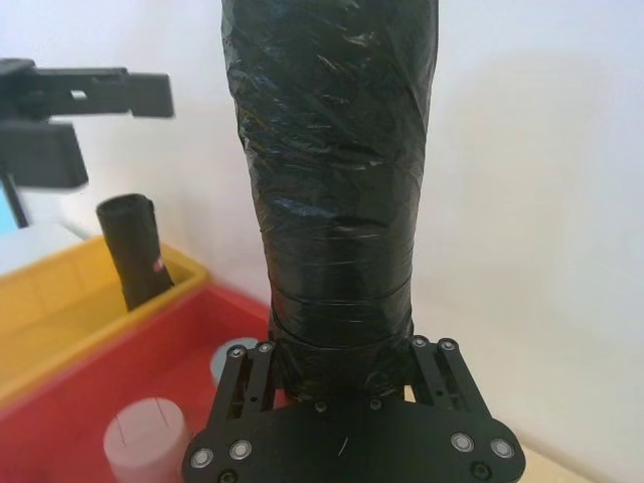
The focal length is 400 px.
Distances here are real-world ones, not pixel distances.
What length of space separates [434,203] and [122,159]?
382 millimetres

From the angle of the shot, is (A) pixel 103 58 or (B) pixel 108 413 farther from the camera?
(A) pixel 103 58

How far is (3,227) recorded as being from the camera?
74.4 centimetres

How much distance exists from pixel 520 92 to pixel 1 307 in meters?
0.517

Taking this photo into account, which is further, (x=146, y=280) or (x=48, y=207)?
(x=48, y=207)

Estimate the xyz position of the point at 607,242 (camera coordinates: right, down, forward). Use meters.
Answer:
(0.140, 0.001, 0.193)

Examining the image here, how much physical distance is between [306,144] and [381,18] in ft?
0.102

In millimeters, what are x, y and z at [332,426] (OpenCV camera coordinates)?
(2, 50, 107)

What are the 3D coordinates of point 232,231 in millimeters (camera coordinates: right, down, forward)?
(-89, -9, 390)

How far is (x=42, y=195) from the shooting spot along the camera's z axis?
68.4cm

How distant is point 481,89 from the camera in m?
0.201

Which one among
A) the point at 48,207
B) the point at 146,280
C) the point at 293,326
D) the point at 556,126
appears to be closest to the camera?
the point at 293,326

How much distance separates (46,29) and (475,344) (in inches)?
22.01

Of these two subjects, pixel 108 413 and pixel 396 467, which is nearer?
pixel 396 467

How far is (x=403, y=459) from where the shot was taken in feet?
0.314

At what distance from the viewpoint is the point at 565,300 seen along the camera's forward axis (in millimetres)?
219

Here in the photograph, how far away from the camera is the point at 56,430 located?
31.4cm

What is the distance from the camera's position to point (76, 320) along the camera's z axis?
45.7 centimetres

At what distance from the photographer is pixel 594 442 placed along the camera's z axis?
0.800ft

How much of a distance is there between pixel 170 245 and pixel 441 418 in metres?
0.427

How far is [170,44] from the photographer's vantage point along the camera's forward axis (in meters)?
0.338

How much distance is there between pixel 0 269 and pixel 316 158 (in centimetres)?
63.4

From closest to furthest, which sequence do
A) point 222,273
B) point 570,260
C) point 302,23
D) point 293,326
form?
point 302,23 → point 293,326 → point 570,260 → point 222,273
